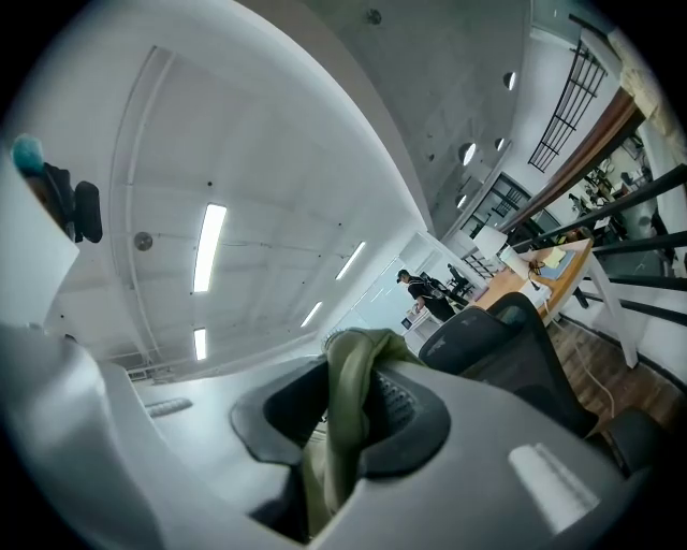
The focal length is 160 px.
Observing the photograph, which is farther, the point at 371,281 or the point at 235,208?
the point at 371,281

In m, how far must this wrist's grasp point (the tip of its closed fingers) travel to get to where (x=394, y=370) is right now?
0.044

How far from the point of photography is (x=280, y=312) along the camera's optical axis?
5081 mm

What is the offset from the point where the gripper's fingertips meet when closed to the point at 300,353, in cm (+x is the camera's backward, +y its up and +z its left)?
(-505.6, -261.3, 146.9)

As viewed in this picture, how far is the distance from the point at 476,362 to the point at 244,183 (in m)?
2.876

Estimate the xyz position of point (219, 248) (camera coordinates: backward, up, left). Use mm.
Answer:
(-2330, 459, 2073)

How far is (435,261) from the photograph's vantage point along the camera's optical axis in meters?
4.626

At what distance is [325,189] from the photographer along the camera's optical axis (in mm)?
2968

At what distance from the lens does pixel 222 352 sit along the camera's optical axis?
3471 millimetres

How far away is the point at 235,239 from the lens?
2.445 metres

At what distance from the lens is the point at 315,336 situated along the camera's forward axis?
5.946m

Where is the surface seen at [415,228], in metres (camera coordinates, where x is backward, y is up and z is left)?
(-4.143, 1.308, -1.990)

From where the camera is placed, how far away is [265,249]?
3.066 meters

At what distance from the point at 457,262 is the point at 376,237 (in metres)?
2.369

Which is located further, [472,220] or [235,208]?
[472,220]

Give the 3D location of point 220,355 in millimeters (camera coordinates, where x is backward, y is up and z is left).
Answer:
(-3382, -2044, 3170)

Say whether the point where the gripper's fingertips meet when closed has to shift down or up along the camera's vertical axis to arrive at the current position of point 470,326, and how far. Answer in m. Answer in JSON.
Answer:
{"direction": "down", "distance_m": 0.096}

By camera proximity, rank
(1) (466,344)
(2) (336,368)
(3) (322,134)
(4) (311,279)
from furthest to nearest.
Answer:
(4) (311,279)
(3) (322,134)
(1) (466,344)
(2) (336,368)

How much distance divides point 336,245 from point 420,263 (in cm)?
245.7

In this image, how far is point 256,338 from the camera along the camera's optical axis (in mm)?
4384

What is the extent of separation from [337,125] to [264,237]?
7.348 feet

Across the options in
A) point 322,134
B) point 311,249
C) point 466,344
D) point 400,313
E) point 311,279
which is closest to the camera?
point 466,344

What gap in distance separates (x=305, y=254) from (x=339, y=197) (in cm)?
159.9

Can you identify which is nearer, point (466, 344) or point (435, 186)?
point (466, 344)

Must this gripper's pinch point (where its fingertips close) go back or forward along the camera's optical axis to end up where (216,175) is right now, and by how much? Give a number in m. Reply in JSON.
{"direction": "forward", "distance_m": 1.473}

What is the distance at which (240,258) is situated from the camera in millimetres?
2788

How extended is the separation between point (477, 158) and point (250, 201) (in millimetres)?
6537
